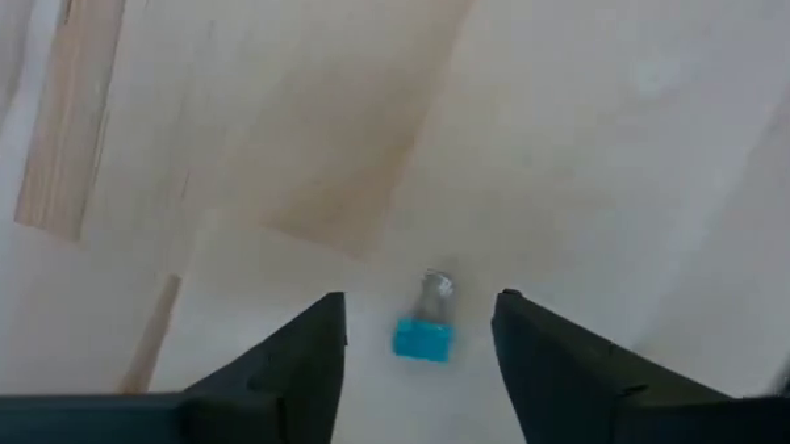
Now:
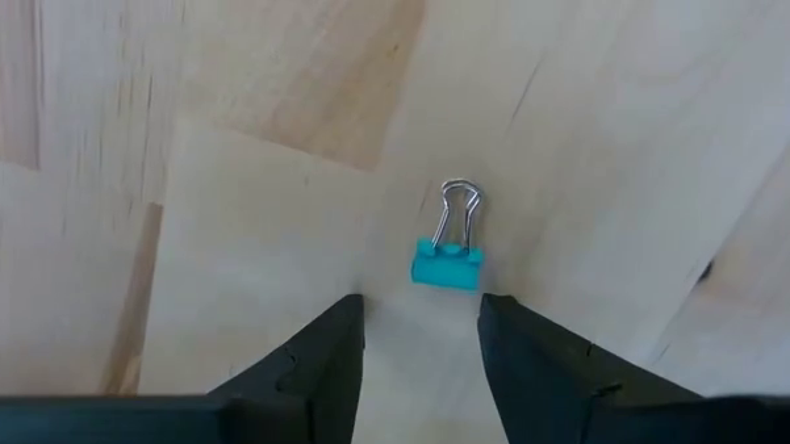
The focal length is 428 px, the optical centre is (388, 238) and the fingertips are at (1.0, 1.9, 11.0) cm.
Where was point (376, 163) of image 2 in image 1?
[366, 253]
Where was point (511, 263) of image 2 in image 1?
[476, 341]
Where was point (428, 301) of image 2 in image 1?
[405, 371]
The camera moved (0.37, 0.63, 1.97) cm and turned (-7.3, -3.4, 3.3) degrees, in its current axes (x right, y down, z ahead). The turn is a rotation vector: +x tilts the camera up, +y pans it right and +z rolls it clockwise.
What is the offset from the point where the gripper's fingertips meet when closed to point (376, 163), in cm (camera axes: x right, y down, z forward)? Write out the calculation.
Same point in image 1: (366, 253)
Lens distortion: small
Corrected for the turn = (366, 253) rotated by (7.3, 3.4, -3.3) degrees = (391, 199)
Disparity in y = 199 − 163 = 36 px
Pixels from centre = 199 − 238 = -39 px
Depth = (focal length × move down − pixels from centre × move ahead) / disparity = (428 × 0.63 − (-39) × 1.97) / 36 = (269.64 − (-76.83)) / 36 = 346.47 / 36 = 9.6 cm
Right of the camera = (x − centre x) × depth / focal length = (376 − 388) × 9.6 / 428 = -0.3 cm
Down from the camera = (y − centre y) × depth / focal length = (163 − 238) × 9.6 / 428 = -1.7 cm
Offset = (right, down, depth) − fingertips = (-0.3, -1.7, 9.6) − (1.0, 1.9, 11.0) = (-1.3, -3.6, -1.4) cm
Is that point where the fingertips would close? no
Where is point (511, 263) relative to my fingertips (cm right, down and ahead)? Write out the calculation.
Same point in image 1: (476, 341)
Lens distortion: small
Corrected for the turn = (476, 341) rotated by (7.3, 3.4, -3.3) degrees = (505, 280)
Disparity in y = 280 − 263 = 17 px
Pixels from centre = 280 − 238 = 42 px
Depth = (focal length × move down − pixels from centre × move ahead) / disparity = (428 × 0.63 − 42 × 1.97) / 17 = (269.64 − 82.74) / 17 = 186.9 / 17 = 11.0 cm
Right of the camera = (x − centre x) × depth / focal length = (511 − 388) × 11.0 / 428 = 3.2 cm
Down from the camera = (y − centre y) × depth / focal length = (263 − 238) × 11.0 / 428 = 0.6 cm
Offset = (right, down, depth) − fingertips = (3.2, 0.6, 11.0) − (1.0, 1.9, 11.0) = (2.2, -1.3, 0.0) cm
Is that point where the fingertips would close? maybe
